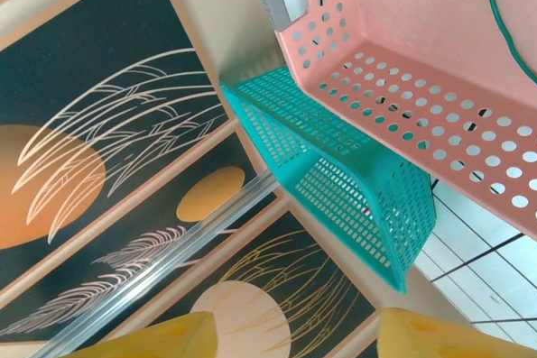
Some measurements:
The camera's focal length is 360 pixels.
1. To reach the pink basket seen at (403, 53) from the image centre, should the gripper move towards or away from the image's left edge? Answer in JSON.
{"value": "away from"}
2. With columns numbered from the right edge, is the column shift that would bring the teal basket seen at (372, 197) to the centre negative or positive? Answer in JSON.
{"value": "positive"}
